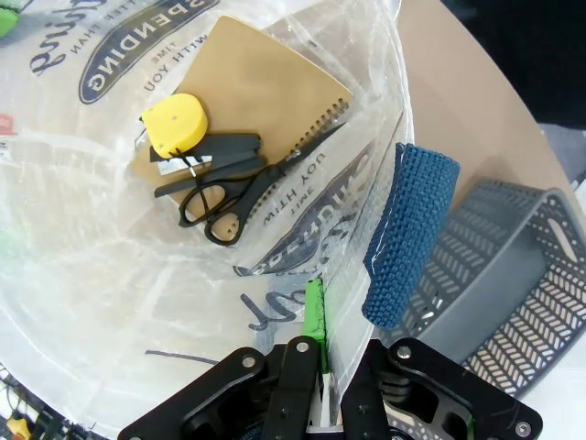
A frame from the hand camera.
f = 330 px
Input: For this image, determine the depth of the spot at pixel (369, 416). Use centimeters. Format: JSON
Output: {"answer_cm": 7.0}
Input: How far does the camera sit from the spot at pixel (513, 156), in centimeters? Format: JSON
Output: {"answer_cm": 33.2}
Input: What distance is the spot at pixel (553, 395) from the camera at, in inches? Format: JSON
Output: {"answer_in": 15.9}
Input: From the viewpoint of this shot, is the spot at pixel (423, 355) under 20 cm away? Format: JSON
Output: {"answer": true}
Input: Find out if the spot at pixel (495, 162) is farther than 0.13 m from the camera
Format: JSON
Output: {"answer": true}
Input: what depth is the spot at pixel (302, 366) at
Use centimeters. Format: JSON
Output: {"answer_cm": 9.0}
